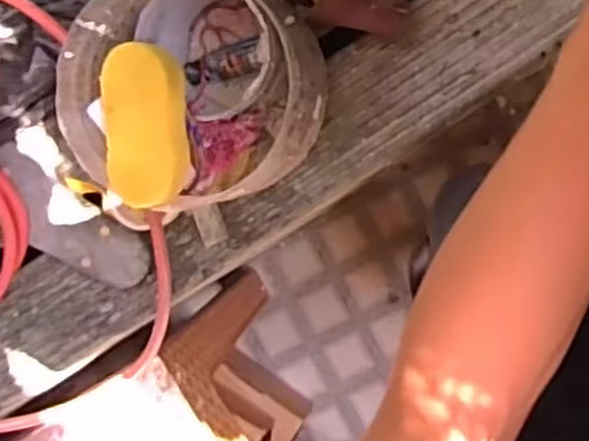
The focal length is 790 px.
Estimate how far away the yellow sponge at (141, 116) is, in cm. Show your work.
Edge pixels: (137, 42), (153, 210)
Actual size ≈ 16.2 cm
Size in pixels = √((153 - 137)² + (210 - 42)²) = 169 px
Distance = focal length × actual size / size in pixels = 790 × 16.2 / 169 = 75.7 cm
